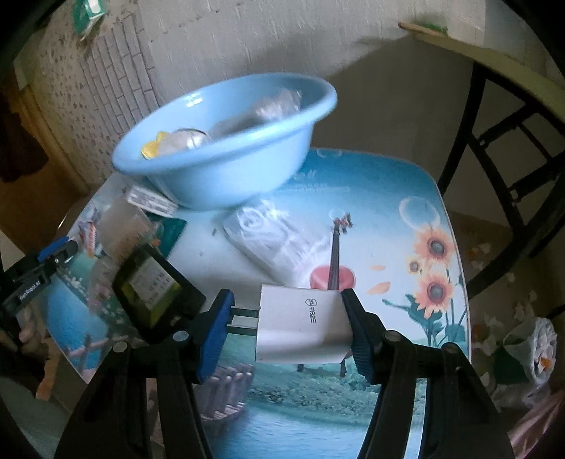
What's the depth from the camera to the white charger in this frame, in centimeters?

Approximately 9.0 cm.

